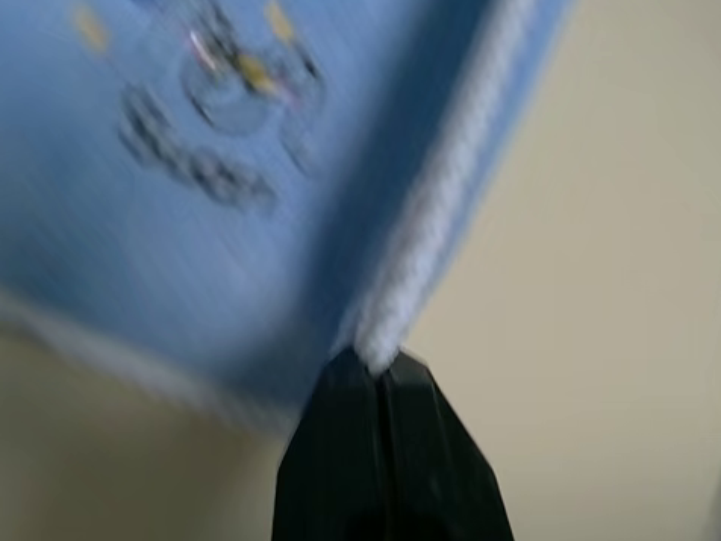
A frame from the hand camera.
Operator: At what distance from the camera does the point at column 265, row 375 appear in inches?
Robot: 5.1
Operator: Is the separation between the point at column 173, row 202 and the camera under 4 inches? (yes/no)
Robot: no
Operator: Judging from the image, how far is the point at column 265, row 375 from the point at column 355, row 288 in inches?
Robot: 1.1
